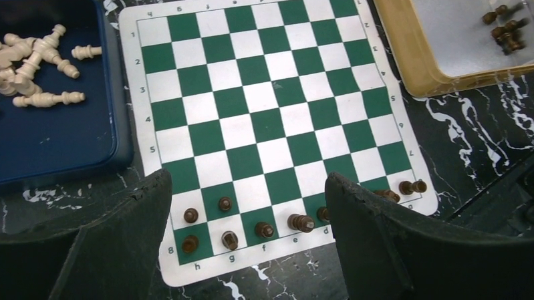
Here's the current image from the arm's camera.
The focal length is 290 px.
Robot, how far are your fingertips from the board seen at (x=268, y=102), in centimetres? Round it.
roughly 22 centimetres

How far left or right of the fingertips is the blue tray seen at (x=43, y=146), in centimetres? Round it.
left by 22 centimetres

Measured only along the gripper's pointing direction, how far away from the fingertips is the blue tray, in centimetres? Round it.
roughly 11 centimetres

